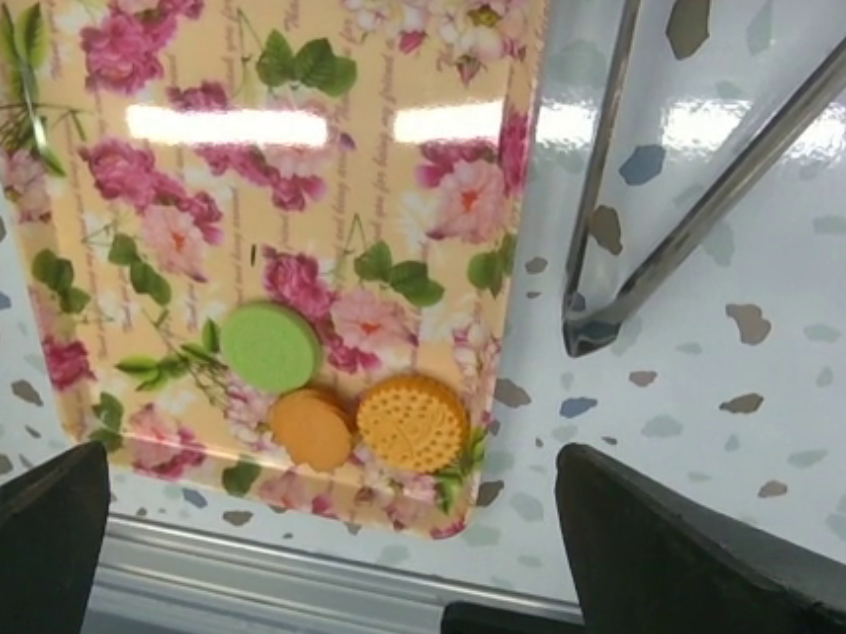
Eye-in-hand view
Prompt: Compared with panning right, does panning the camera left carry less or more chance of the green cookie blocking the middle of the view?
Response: more

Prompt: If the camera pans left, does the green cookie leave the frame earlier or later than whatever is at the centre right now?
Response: later

